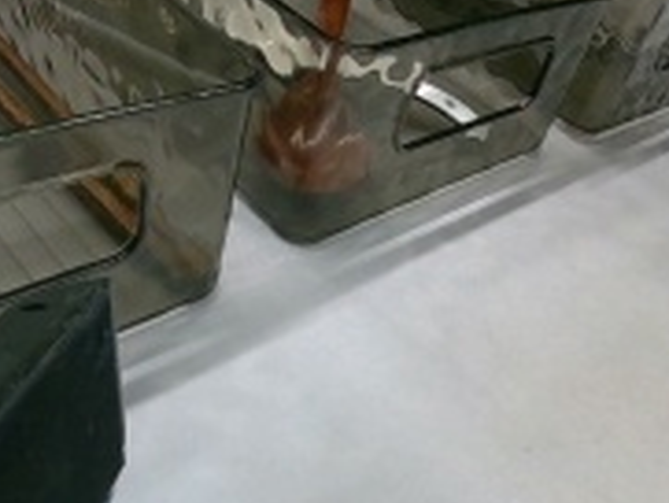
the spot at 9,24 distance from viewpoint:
12.0 in.
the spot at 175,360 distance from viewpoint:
9.0 in.
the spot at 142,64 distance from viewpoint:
9.6 in.
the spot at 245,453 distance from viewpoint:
8.3 in.
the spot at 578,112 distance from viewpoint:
14.8 in.
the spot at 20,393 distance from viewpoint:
2.9 in.
